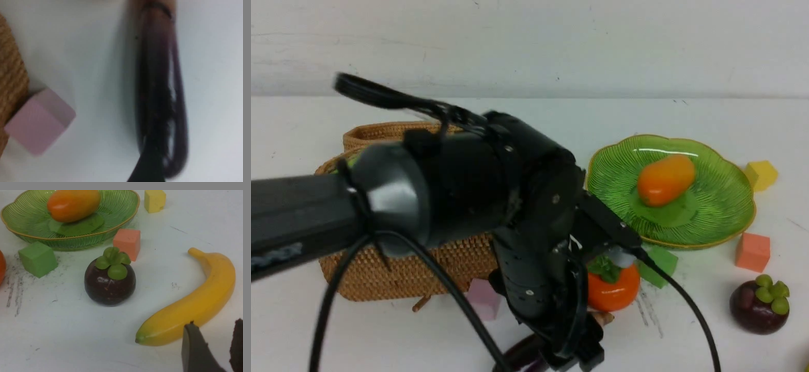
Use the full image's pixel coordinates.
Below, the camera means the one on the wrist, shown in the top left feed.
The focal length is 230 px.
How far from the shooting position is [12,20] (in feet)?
0.644

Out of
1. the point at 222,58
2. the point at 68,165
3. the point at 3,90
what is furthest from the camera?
the point at 68,165

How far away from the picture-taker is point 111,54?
19.6 cm

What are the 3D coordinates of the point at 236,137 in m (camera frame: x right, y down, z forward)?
(0.103, 0.042, 0.202)

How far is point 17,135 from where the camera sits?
0.173 metres

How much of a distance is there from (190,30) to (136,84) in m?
0.064

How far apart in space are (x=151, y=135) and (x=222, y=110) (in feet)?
0.240

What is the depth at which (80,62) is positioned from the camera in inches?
7.83

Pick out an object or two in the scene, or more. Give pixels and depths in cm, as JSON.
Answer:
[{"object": "eggplant", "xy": [161, 95], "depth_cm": 16.7}, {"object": "pink cube", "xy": [39, 121], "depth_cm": 17.1}]

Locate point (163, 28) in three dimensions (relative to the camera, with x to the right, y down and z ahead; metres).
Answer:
(0.031, -0.047, 0.169)

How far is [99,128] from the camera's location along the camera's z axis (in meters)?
0.208

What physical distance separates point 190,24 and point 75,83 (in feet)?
0.361

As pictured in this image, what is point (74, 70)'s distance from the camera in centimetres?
20.0

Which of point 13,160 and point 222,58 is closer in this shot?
point 222,58

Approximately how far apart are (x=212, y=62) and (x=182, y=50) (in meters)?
0.027

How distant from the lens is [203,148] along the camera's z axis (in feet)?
0.676

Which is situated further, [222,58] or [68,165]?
[68,165]

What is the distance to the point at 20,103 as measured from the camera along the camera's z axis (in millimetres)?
190
